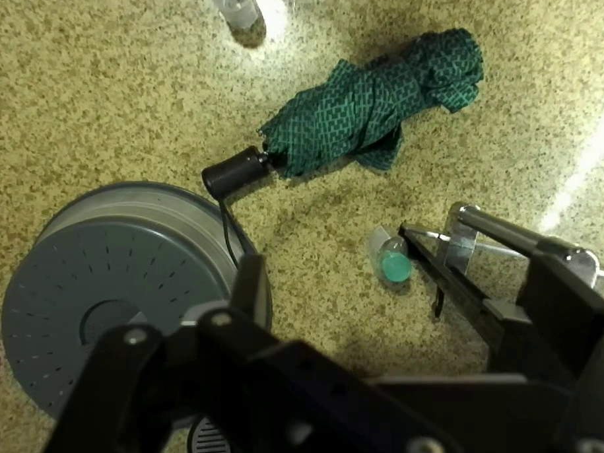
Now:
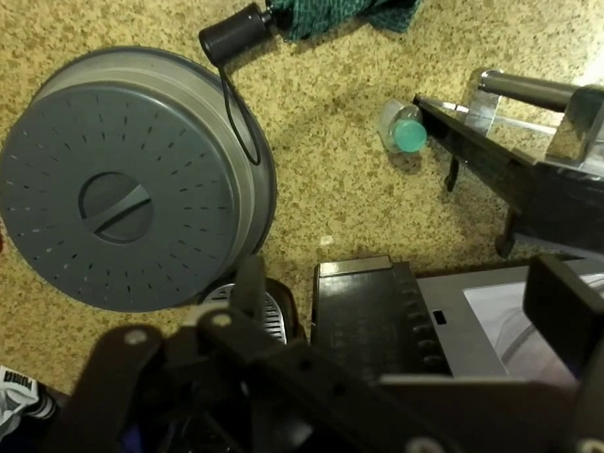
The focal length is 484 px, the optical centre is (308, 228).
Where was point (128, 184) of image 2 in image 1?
[129, 311]
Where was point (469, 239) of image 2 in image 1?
[462, 357]
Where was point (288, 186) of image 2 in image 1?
[283, 307]
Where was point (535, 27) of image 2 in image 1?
[506, 163]
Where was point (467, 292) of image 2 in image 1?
hidden
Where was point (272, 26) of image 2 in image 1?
[268, 165]
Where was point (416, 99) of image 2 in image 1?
[402, 227]
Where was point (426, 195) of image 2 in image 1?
[416, 314]
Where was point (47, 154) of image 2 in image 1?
[53, 284]
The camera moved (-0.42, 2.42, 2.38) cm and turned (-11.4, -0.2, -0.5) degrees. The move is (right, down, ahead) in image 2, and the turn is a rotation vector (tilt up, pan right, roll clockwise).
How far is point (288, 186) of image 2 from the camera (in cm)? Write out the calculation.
In image 1: (283, 307)
Lens distortion: small
With the camera's turn undone = (283, 307) rotated by (11.4, 0.2, 0.5) degrees = (285, 210)
Shift in y = 210 − 186 = 24 px
Pixels from centre = 210 − 228 = -18 px
Depth = (focal length × move down − pixels from centre × move ahead) / shift = (484 × 2.42 − (-18) × 2.38) / 24 = (1171.28 − (-42.84)) / 24 = 1214.12 / 24 = 50.6 cm
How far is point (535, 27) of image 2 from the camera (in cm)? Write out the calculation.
In image 1: (506, 163)
Lens distortion: small
With the camera's turn undone = (506, 163) rotated by (11.4, 0.2, 0.5) degrees = (519, 63)
Shift in y = 63 − 27 = 36 px
Pixels from centre = 63 − 228 = -165 px
Depth = (focal length × move down − pixels from centre × move ahead) / shift = (484 × 2.42 − (-165) × 2.38) / 36 = (1171.28 − (-392.7)) / 36 = 1563.98 / 36 = 43.4 cm
